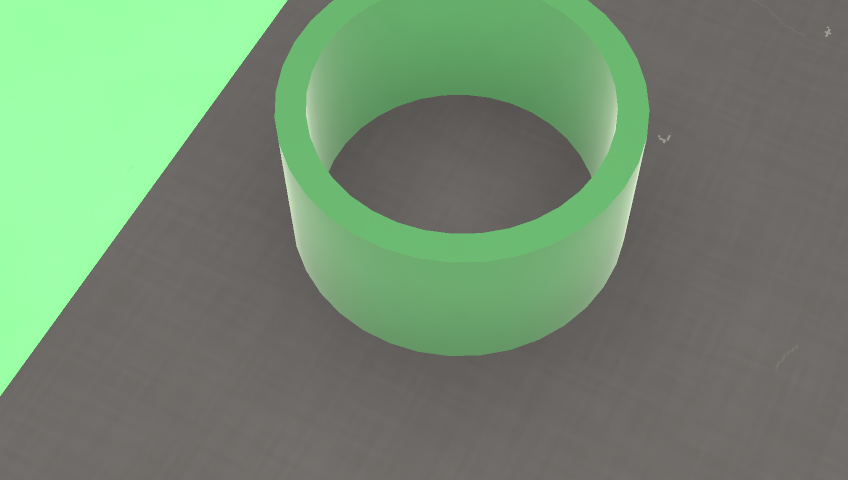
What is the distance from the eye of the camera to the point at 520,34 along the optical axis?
1.212 ft

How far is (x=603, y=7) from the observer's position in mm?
415

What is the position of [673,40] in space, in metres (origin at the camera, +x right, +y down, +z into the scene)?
(0.074, -0.059, 0.408)

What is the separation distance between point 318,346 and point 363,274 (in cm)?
3.4

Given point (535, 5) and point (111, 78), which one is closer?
point (535, 5)

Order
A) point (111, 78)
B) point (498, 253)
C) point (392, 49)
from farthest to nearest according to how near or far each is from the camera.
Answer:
point (111, 78) → point (392, 49) → point (498, 253)

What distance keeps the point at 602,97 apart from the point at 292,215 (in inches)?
3.35

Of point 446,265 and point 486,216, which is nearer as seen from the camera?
point 446,265

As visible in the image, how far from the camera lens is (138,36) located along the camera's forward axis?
41.2 cm

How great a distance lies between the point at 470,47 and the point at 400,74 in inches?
0.83

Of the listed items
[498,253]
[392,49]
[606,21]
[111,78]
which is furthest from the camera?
[111,78]

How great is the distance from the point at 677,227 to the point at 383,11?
3.86 inches

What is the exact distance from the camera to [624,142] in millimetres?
331

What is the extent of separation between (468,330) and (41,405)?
109 mm

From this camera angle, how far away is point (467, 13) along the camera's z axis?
0.368 m

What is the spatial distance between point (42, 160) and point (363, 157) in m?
0.090

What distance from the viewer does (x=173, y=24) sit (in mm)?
414

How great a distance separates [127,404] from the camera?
1.146 feet

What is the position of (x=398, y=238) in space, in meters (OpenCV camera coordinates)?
(-0.006, 0.000, 0.318)

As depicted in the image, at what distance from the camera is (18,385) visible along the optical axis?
0.352m

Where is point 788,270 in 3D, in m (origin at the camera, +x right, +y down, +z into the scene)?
(0.097, 0.008, 0.368)

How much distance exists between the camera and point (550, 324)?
1.161ft

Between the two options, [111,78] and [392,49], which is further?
[111,78]
